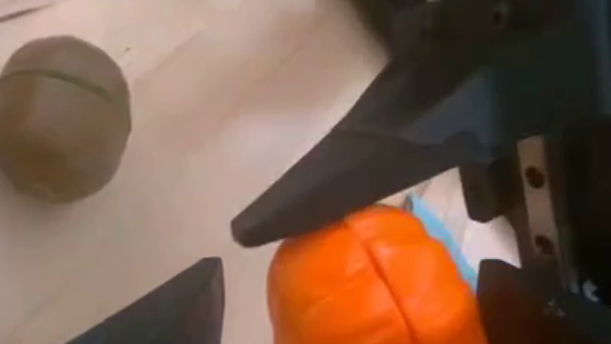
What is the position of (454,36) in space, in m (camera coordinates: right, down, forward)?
(0.038, -0.035, 0.132)

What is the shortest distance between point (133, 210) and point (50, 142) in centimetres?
6.3

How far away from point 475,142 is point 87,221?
0.170 meters

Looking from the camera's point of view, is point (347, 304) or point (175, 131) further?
point (175, 131)

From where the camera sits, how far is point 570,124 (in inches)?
4.27

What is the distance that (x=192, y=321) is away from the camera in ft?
0.270

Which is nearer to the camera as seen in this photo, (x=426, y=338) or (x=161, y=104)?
(x=426, y=338)

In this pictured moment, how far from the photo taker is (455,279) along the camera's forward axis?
9.6 centimetres

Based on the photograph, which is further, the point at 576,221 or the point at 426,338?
the point at 576,221

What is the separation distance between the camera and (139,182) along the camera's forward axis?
23.8 cm

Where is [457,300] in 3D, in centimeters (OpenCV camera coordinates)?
(2.8, 2.4, 9.3)

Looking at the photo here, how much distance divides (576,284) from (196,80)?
21.4cm

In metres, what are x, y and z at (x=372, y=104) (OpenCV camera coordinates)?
(0.016, -0.016, 0.125)

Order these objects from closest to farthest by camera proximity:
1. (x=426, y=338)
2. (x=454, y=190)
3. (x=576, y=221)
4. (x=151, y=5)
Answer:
(x=426, y=338), (x=576, y=221), (x=151, y=5), (x=454, y=190)

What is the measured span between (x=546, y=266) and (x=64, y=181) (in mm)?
167

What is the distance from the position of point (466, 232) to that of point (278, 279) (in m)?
0.380

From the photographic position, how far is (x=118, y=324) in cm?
7.1

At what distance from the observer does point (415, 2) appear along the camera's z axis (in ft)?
1.408

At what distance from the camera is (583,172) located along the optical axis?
13.0 cm

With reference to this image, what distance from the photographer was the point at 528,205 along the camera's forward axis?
14.5cm

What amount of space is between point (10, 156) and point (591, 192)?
0.620 feet

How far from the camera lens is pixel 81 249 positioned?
0.208 meters

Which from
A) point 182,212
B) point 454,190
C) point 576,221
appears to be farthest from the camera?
point 454,190
